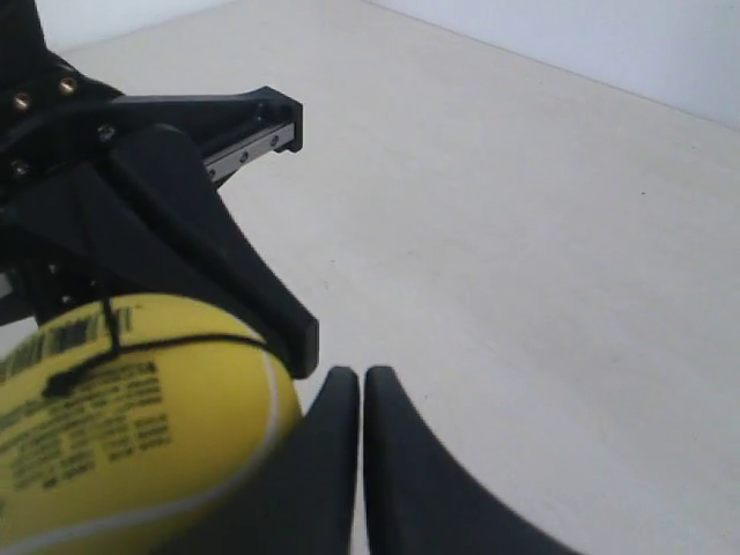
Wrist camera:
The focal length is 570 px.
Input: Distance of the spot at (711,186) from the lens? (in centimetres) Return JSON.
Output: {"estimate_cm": 44.6}
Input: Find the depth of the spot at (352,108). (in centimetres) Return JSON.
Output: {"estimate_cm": 58.6}
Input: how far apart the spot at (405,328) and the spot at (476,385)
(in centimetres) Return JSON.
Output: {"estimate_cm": 5.8}
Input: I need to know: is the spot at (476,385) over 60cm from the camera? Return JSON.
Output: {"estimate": false}
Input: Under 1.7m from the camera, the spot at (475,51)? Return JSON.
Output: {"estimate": true}
